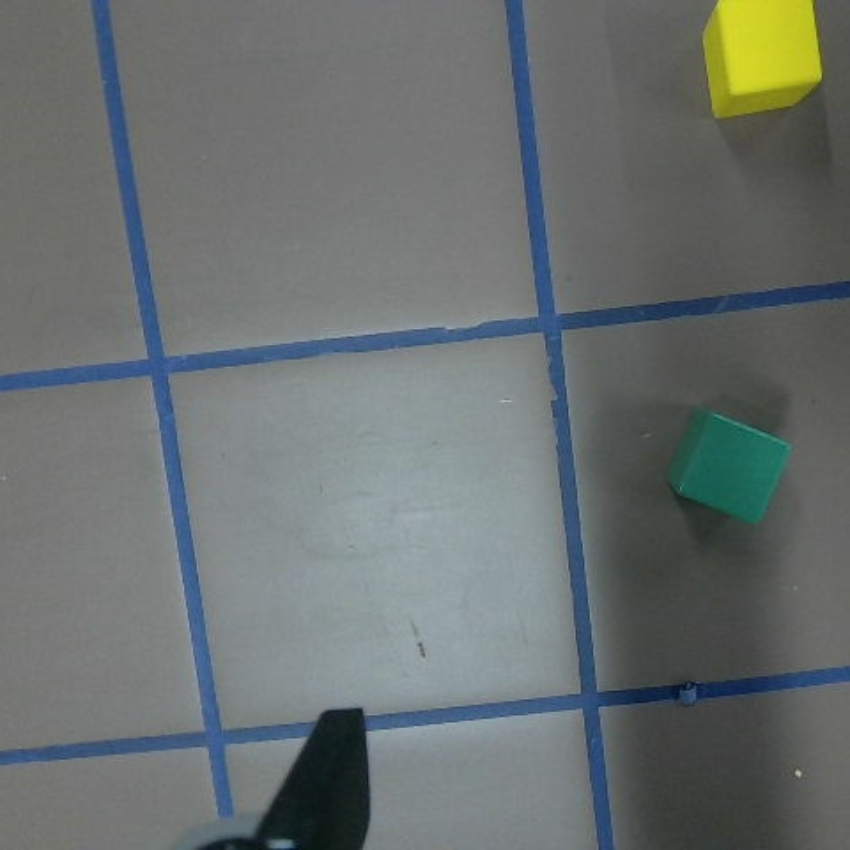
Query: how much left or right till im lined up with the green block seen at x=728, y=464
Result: right by 8.5 centimeters
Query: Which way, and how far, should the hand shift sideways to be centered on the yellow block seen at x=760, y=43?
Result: right by 9.7 centimeters
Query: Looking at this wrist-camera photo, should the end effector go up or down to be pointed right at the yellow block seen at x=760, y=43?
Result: up
